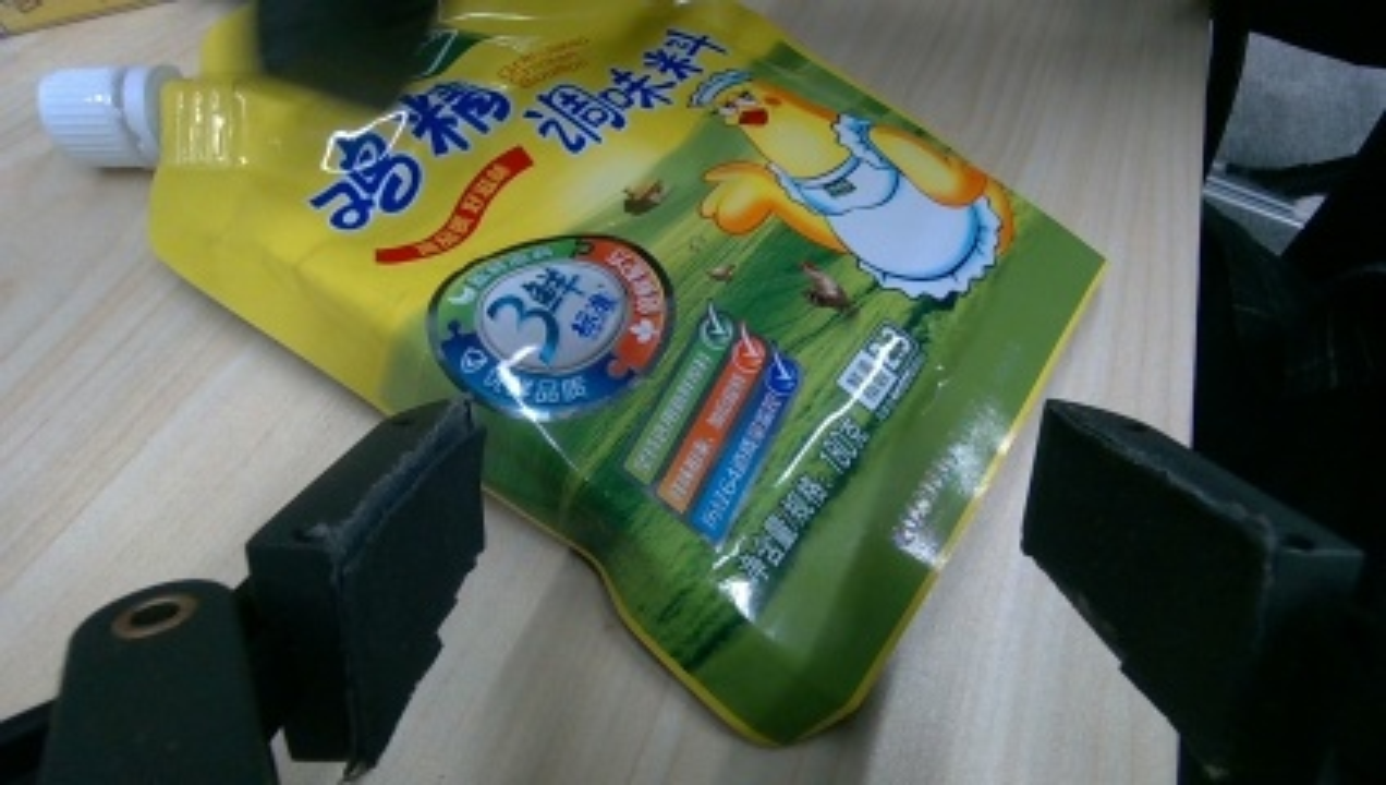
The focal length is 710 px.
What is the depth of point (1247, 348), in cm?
24.3
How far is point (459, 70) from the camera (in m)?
0.151
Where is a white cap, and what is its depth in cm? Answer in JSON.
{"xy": [99, 103], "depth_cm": 14.3}
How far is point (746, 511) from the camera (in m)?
0.114
